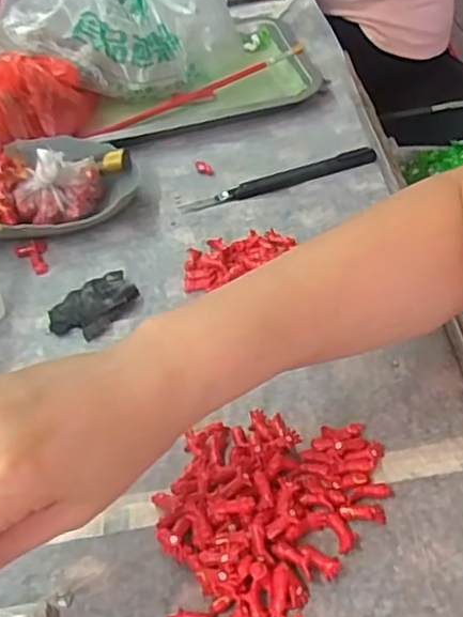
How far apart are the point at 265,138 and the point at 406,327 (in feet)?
1.035

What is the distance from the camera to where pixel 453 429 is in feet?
1.195

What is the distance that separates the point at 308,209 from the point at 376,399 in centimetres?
18.9

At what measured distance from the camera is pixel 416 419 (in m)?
0.373

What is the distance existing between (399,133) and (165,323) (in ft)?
2.536

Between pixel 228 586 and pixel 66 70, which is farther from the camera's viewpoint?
pixel 66 70

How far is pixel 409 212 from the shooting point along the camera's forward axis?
34.6 centimetres

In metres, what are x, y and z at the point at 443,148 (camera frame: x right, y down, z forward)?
(0.315, -0.238, 0.994)

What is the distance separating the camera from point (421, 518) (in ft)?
1.082

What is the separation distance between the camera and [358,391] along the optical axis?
0.392 metres

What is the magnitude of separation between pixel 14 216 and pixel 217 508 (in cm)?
29.4

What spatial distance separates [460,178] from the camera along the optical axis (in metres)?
0.355

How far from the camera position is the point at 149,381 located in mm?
279

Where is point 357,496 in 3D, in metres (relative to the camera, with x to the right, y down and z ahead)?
(0.063, 0.094, 0.339)

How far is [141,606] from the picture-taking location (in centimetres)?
32.1

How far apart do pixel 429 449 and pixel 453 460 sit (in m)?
0.014

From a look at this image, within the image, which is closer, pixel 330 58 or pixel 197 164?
pixel 197 164

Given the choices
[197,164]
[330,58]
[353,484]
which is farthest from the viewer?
[330,58]

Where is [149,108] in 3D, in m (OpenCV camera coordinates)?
(-0.080, -0.196, 0.677)

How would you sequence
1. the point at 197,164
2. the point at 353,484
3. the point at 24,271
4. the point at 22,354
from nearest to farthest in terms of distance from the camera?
the point at 353,484 < the point at 22,354 < the point at 24,271 < the point at 197,164

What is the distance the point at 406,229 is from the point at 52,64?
0.408 m

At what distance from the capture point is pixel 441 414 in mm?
374
